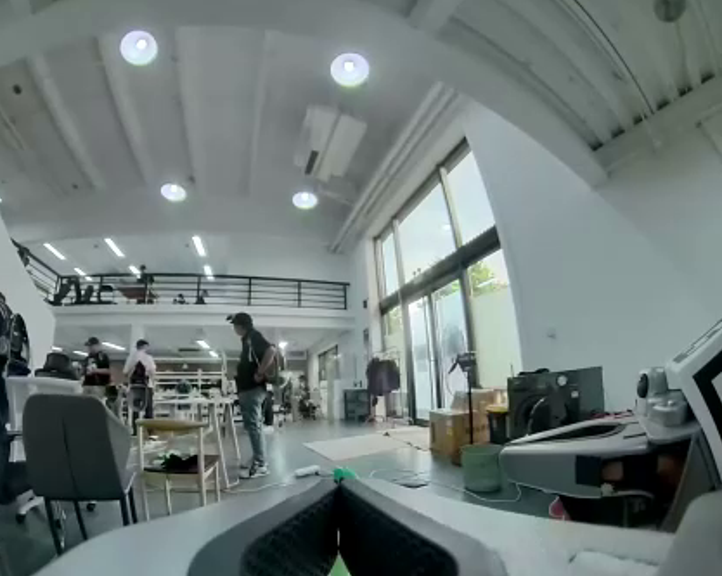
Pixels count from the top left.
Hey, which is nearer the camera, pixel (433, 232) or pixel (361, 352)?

Should be pixel (433, 232).

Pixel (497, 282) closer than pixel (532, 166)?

nope

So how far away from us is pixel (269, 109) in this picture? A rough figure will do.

14 ft, roughly.

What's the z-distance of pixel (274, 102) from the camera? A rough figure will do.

It's 14 ft away.

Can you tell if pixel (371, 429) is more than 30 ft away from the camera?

nope

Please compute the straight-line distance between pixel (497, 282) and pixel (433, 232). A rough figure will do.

Estimated: 5 ft.

